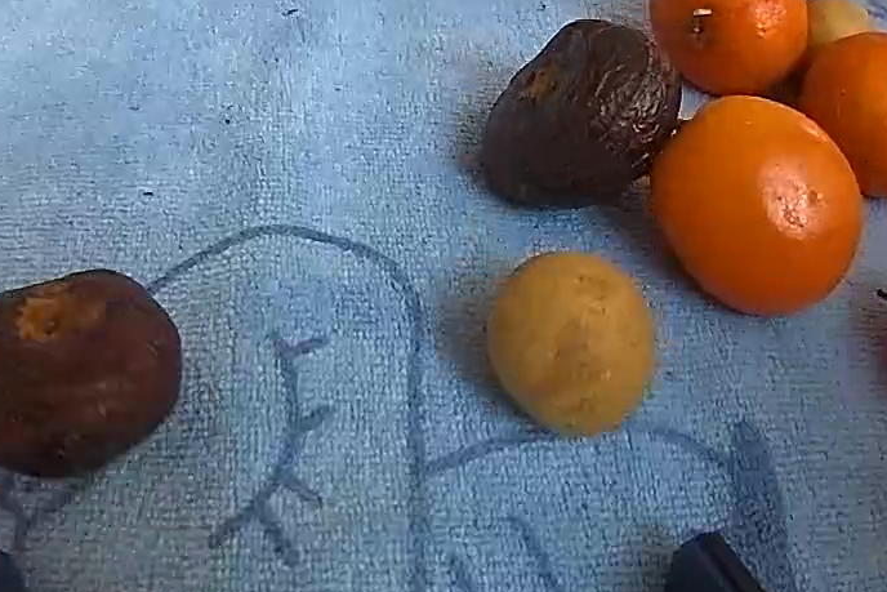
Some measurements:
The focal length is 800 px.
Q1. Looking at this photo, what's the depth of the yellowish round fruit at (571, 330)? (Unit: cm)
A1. I'd say 10.7cm.

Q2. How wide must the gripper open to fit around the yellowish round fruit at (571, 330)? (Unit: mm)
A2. Best guess: 24mm.

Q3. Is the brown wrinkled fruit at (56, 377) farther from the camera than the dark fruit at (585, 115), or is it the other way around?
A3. The dark fruit is more distant.

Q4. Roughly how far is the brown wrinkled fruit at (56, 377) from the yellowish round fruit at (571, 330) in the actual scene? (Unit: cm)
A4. They're about 7.1cm apart.

